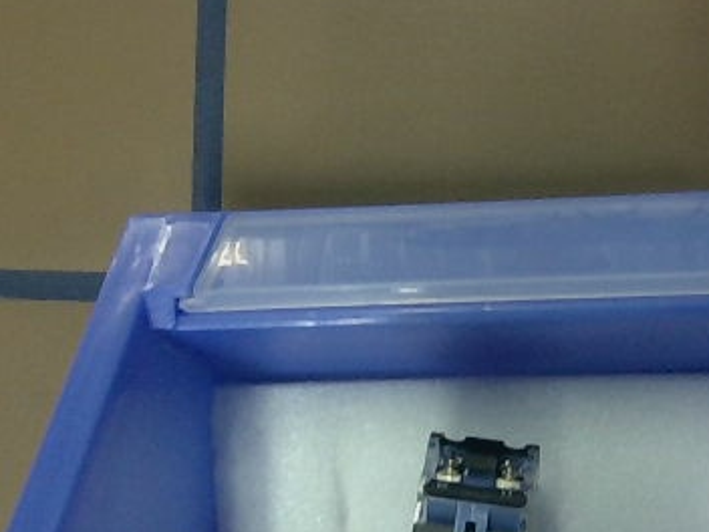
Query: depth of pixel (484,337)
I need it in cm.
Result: 24.5 centimetres
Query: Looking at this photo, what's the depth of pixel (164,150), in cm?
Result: 32.1 centimetres
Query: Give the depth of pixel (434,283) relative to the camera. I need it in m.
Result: 0.239 metres
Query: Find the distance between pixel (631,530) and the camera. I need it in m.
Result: 0.260 metres
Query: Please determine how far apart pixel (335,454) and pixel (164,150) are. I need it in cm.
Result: 11.8 centimetres
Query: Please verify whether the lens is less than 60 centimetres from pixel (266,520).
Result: Yes
